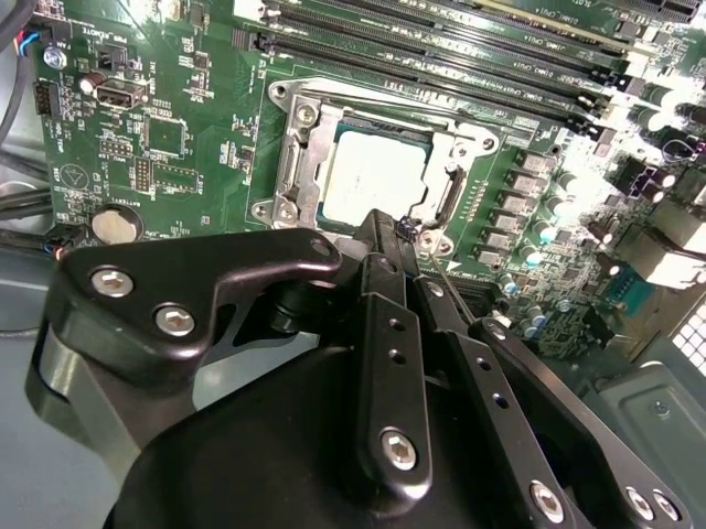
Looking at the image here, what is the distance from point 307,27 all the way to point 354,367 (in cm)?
13.8

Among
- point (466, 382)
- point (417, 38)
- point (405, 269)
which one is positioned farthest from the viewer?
point (417, 38)

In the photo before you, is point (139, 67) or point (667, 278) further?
point (667, 278)

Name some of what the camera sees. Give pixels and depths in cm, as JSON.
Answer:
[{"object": "cpu", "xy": [370, 177], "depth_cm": 19.4}]

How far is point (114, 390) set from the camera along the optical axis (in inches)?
2.63

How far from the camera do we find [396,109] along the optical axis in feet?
0.60

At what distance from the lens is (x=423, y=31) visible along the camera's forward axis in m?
0.17

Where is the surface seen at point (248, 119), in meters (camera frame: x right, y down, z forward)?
(-0.044, -0.061, 0.186)

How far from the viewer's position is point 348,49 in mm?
170

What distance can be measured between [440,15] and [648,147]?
0.381 feet

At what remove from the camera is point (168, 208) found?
207 millimetres

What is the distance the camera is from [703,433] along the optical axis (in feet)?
0.60

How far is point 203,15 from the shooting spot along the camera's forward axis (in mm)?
164

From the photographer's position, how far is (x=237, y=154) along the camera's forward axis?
19.4 centimetres

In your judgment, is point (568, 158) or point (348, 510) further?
point (568, 158)

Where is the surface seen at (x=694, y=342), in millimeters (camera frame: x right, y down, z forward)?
(163, 38, 205)

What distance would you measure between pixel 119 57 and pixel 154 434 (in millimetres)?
163

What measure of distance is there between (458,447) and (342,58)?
0.15 metres
